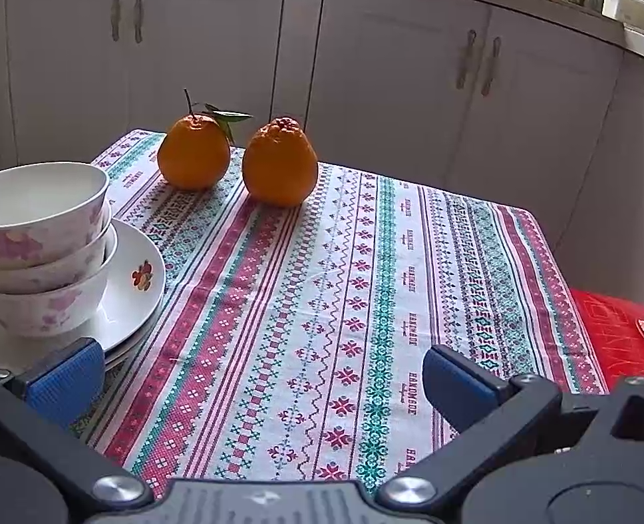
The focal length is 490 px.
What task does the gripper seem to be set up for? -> Picking up items from a table
Please give distance of the surface at x=529, y=165 from the patterned tablecloth near x=349, y=307. Give it in millimetres. Reply in plain English. -> Looks like 961 millimeters.
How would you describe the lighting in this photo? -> Soft and fairly dim indoors
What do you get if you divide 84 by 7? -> Dividing 84 by 7 gives 12.
Which is at less depth: the patterned tablecloth near x=349, y=307 or the surface at x=529, y=165? Reply in plain English. -> The nearer one is the patterned tablecloth near x=349, y=307.
Is the surface at x=494, y=69 at less than 2000 millimeters from the camera? -> yes
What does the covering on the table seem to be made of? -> Woven or printed fabric
